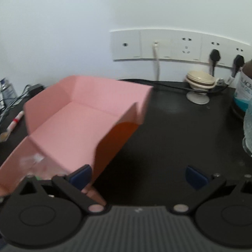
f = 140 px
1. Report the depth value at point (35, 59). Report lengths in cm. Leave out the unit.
42.8
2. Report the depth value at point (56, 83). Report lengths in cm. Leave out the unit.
23.6
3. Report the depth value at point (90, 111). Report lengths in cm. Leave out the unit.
24.5
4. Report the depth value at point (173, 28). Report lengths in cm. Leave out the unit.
30.3
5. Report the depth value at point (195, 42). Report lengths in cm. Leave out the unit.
30.8
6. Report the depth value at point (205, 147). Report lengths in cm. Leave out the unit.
22.4
